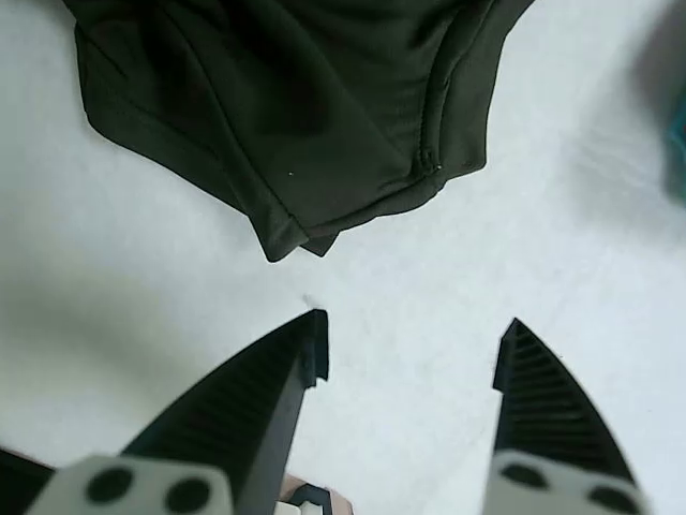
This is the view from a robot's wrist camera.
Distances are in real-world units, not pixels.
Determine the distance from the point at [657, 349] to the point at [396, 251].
Approximately 129 mm.
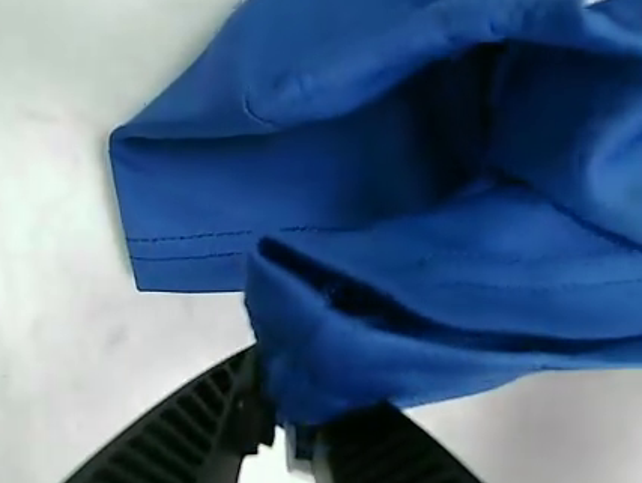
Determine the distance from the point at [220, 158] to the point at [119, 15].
Approximately 46 mm.
